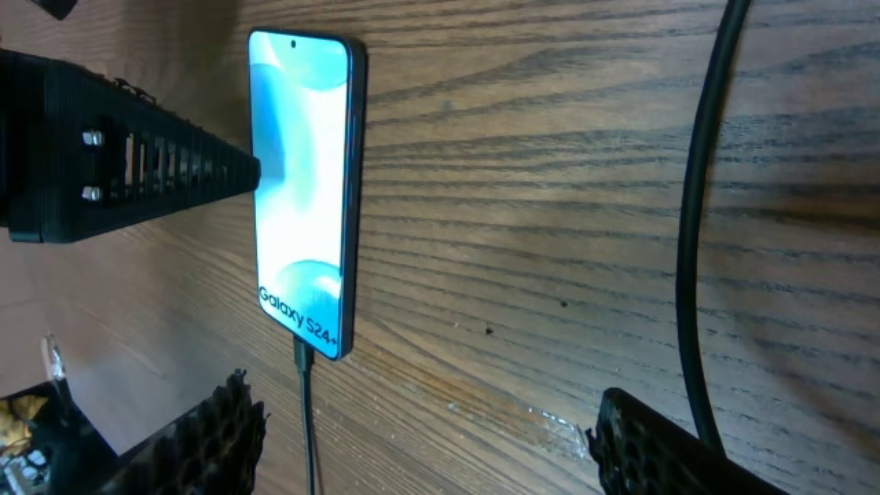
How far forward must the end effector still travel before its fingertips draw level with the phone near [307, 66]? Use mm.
Around 134 mm forward.
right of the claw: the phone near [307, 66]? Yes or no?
no
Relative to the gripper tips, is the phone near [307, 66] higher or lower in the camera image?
The phone near [307, 66] is higher in the camera image.
